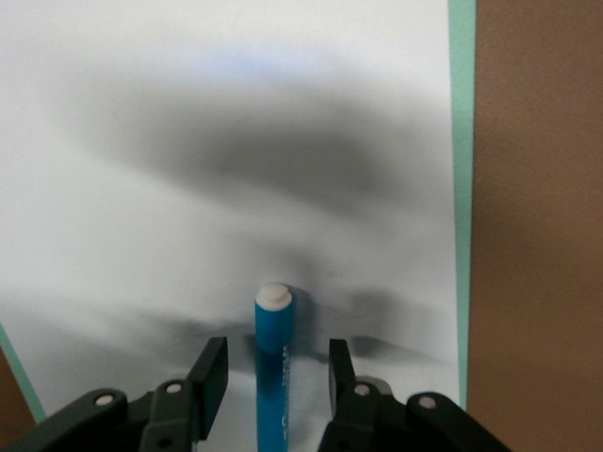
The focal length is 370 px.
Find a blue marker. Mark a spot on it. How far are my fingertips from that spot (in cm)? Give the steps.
Where the fingertips would meet: pixel (279, 360), depth ≈ 16.4 cm
Blue marker: pixel (273, 298), depth ≈ 14.6 cm
Ahead = object depth − fingertip depth = 14.6 − 16.4 = -1.8 cm
Right of the fingertips ≈ -0.1 cm
Down from the fingertips ≈ -3.1 cm
Straight-line distance = √(ahead² + right² + down²) = √((-1.8)² + (-0.1)² + (-3.1)²) = 3.6 cm
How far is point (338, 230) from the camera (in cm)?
15.0
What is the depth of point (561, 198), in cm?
14.5
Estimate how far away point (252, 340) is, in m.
0.168
